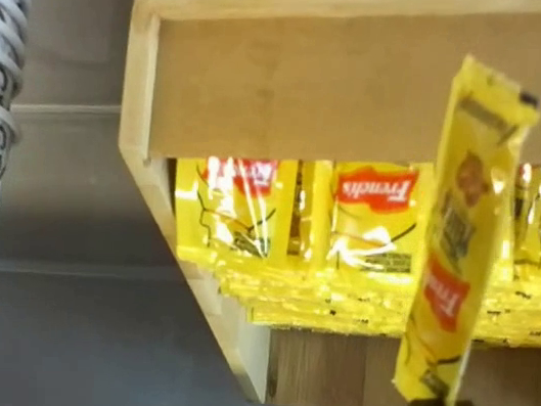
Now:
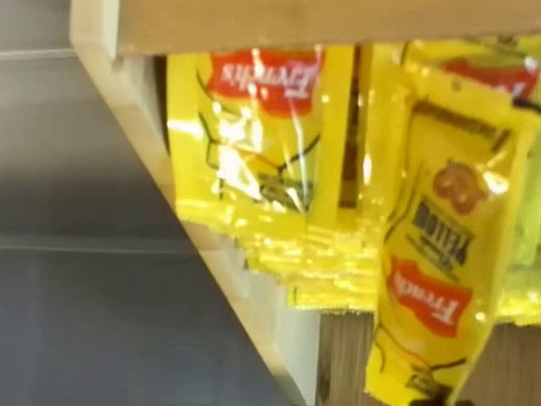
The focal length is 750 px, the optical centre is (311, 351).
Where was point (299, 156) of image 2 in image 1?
[262, 222]
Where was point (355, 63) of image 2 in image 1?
[299, 166]
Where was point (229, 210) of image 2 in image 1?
[213, 254]
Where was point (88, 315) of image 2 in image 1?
[73, 328]
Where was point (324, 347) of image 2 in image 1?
[273, 353]
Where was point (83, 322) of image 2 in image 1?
[68, 334]
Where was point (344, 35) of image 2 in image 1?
[294, 155]
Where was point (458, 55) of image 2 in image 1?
[368, 165]
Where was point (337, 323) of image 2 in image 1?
[283, 336]
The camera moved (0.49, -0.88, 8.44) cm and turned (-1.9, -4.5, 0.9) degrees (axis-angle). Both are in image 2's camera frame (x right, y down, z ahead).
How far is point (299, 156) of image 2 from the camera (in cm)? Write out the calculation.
Match in image 1: (262, 222)
Lens distortion: small
With the camera's turn undone = (262, 222) rotated by (1.9, 4.5, -0.9) degrees = (319, 197)
Shift in y = 197 - 156 = 41 px
Pixels from centre = 197 - 351 = -154 px
Depth = (focal length * move down - pixels from centre * move ahead) / shift = (750 * (-0.88) - (-154) * 8.44) / 41 = (-660 - (-1299.76)) / 41 = 639.76 / 41 = 15.6 cm
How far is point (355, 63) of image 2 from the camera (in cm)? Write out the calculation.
Match in image 1: (299, 166)
Lens distortion: small
With the camera's turn undone = (299, 166) rotated by (1.9, 4.5, -0.9) degrees = (355, 139)
Shift in y = 139 - 63 = 76 px
Pixels from centre = 139 - 351 = -212 px
Depth = (focal length * move down - pixels from centre * move ahead) / shift = (750 * (-0.88) - (-212) * 8.44) / 76 = (-660 - (-1789.28)) / 76 = 1129.28 / 76 = 14.9 cm
